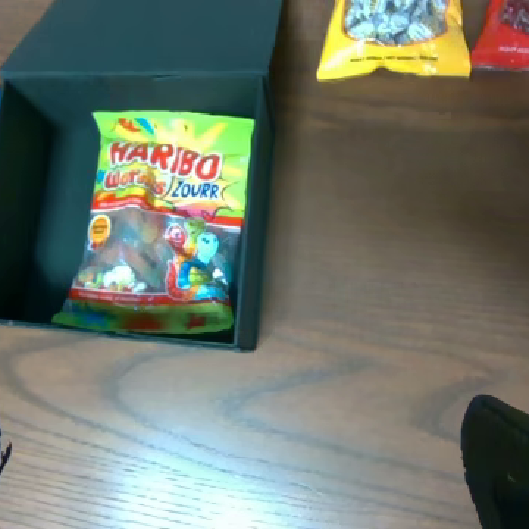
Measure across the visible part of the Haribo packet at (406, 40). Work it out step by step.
True size ≈ 10.1 cm
Edge pixels: (326, 40), (465, 40)
Size in pixels = 465 - 326 = 139 px
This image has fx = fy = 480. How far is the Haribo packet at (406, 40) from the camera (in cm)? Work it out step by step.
Distance = focal length · true size / size in pixels = 480 · 10.1 / 139 = 34.9 cm
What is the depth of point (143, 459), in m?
0.360
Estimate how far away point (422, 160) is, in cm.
36.4
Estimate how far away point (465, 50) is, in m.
0.349
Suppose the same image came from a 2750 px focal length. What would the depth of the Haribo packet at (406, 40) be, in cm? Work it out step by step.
Distance = focal length · true size / size in pixels = 2750 · 10.1 / 139 = 199.8 cm
